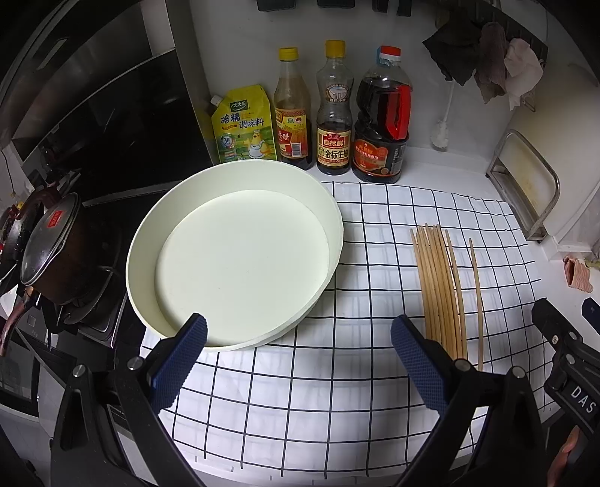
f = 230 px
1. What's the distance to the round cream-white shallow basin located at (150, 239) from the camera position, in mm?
302 mm
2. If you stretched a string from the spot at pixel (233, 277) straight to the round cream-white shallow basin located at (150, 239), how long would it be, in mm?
154 mm
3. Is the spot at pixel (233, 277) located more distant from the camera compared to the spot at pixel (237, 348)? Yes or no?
yes
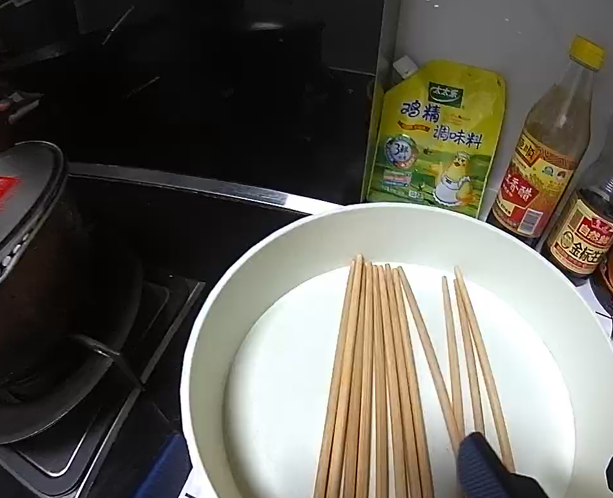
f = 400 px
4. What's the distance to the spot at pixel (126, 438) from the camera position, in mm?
248 mm
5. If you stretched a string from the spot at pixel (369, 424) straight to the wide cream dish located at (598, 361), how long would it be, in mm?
180 mm
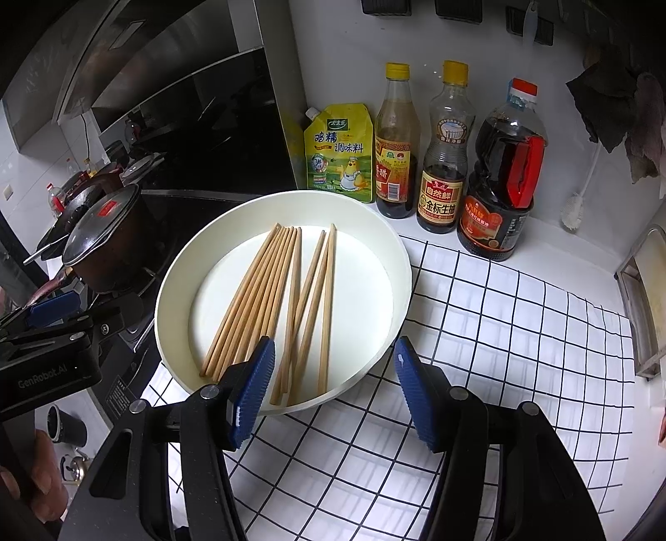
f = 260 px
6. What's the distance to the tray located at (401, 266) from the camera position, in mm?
257 mm
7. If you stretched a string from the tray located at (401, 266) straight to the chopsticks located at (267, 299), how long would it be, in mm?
160 mm
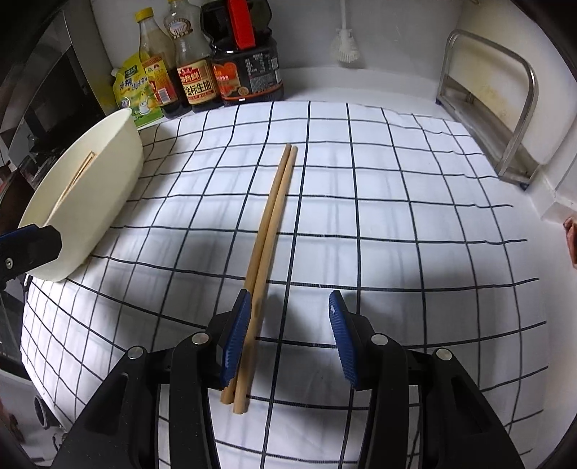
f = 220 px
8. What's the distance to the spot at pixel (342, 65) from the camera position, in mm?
278 mm
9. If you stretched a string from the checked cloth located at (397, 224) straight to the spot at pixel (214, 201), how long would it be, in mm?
160 mm
